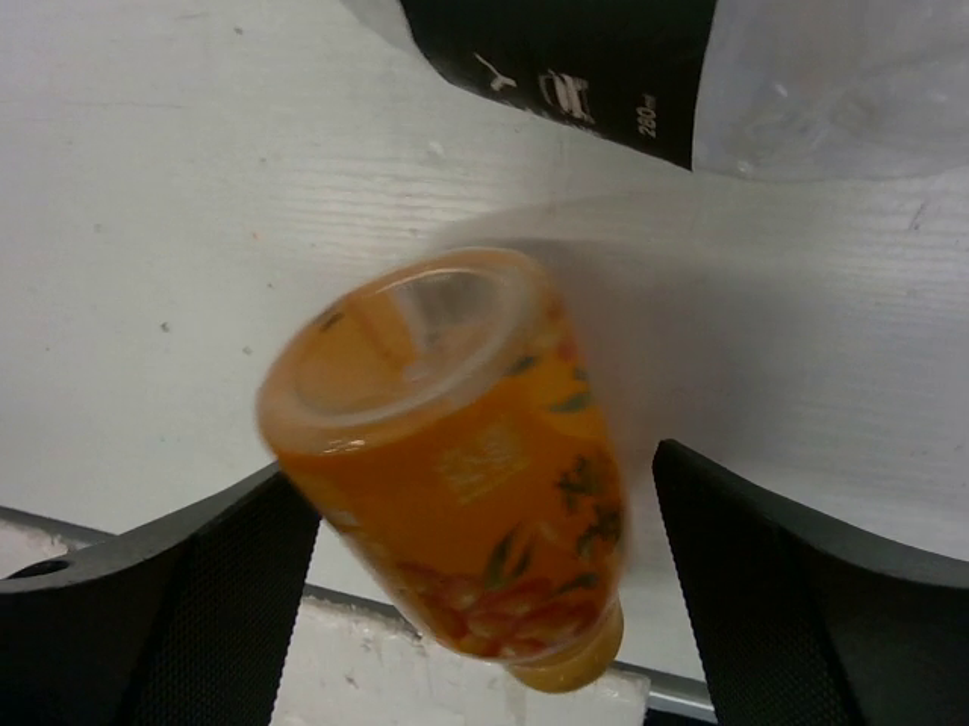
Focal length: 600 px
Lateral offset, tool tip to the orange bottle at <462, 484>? Lining my fingers up with the orange bottle at <462, 484> takes a sideways move of 0.4cm to the left.
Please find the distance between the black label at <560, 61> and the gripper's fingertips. The gap between the jaw tips and the black label at <560, 61> is about 9.6cm.
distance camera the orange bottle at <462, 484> Relative to the camera, the orange bottle at <462, 484> sits at a depth of 9.3cm.
